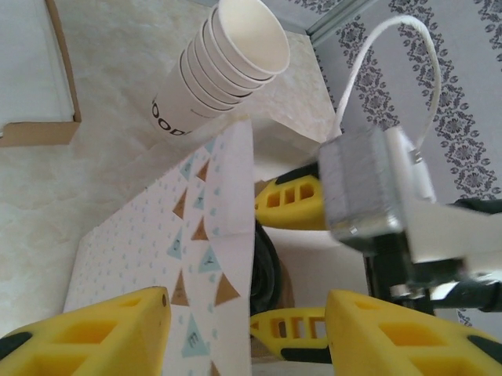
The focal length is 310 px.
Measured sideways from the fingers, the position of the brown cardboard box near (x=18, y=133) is 0.214 m left.
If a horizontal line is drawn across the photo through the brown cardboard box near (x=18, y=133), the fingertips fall below it.
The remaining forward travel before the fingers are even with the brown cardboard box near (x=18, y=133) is 0.208 m.
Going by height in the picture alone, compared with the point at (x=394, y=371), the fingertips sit higher.
